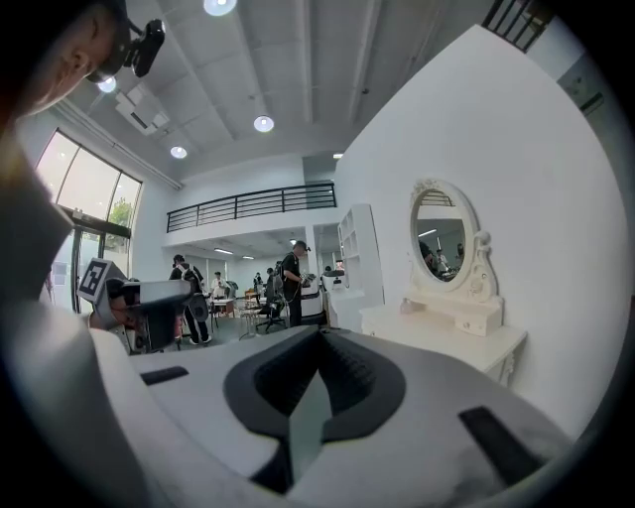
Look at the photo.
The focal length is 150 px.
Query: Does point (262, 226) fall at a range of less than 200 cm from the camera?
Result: No.
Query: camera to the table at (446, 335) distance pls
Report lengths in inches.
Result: Around 19.6 in.
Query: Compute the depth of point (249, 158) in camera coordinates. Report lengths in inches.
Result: Around 160.8 in.
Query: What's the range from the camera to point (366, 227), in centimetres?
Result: Around 177.0 cm.
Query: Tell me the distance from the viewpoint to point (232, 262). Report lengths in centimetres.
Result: Around 615.1 cm.
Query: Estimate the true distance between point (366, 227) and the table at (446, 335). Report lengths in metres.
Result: Around 1.441 m.
